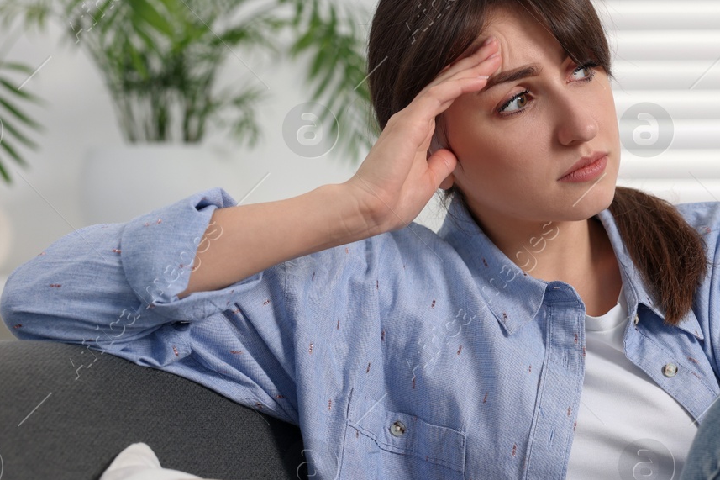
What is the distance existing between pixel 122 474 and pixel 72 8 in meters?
1.28

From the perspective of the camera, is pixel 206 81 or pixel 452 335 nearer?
pixel 452 335

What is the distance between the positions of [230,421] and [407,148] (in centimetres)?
32

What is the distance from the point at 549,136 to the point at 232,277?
13.6 inches

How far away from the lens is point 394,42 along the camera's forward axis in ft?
3.58

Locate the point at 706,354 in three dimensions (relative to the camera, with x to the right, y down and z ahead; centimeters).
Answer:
(37, 12, 96)

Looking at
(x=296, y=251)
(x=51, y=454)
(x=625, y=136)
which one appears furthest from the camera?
(x=625, y=136)

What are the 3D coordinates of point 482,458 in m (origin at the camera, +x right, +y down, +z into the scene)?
(0.12, 0.21, 0.90)

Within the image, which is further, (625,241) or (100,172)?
(100,172)

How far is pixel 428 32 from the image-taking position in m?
1.03

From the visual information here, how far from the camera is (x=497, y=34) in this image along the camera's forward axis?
100cm

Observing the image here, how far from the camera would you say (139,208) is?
1751mm

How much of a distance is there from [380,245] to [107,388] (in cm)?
32

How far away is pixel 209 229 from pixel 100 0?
3.25 feet

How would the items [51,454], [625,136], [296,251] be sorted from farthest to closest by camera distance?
[625,136], [296,251], [51,454]

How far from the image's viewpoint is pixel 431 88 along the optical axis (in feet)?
3.21

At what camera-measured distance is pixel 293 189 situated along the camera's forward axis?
6.25 ft

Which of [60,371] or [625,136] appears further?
[625,136]

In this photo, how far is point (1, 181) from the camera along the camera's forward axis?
79.3 inches

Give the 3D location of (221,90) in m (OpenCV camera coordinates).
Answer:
(-0.27, -0.29, 1.93)

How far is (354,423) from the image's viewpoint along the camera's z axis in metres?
0.92

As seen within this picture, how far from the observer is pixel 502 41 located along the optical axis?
39.0 inches

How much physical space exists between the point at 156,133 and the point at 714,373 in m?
1.22
